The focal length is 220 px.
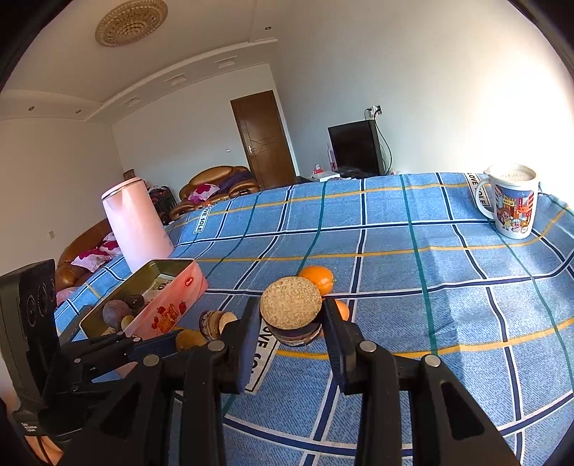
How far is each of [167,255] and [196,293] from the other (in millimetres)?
263

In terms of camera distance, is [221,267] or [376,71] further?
[376,71]

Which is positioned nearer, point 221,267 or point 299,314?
point 299,314

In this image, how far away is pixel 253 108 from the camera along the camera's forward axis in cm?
375.4

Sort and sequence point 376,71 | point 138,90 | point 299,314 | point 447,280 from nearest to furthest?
point 299,314
point 447,280
point 376,71
point 138,90

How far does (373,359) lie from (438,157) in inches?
55.64

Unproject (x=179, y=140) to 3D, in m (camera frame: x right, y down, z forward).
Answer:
(-2.147, -2.071, 3.552)

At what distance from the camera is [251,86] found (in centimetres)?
351.3

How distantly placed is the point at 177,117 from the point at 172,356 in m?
4.691

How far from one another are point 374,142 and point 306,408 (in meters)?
1.612

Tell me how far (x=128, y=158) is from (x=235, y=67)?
281.7 centimetres

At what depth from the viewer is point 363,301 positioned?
21.3cm

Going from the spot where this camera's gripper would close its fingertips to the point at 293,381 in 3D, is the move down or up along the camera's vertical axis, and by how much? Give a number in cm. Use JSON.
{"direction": "down", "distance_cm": 7.3}

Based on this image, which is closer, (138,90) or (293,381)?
(293,381)

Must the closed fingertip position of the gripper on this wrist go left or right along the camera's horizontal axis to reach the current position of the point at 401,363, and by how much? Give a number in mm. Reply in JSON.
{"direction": "right", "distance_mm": 41}

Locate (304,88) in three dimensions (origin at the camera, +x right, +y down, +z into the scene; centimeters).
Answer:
(20.0, -217.1, 243.8)

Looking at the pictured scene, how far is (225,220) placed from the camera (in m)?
0.493

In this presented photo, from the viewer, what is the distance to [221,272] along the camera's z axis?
343mm

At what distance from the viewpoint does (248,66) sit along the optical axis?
3279 millimetres

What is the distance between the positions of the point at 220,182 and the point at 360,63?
9.682ft

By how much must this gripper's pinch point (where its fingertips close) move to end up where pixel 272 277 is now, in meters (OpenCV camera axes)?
(-0.024, 0.005, 0.167)

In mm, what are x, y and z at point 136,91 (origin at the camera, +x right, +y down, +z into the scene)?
(-2642, -2692, 2377)

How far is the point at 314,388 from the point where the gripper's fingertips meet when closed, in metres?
0.077

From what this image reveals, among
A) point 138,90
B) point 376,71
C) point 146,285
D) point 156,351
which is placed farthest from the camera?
point 138,90

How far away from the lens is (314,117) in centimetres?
260.1

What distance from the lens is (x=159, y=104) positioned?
312.7 cm

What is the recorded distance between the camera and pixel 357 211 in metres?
0.371
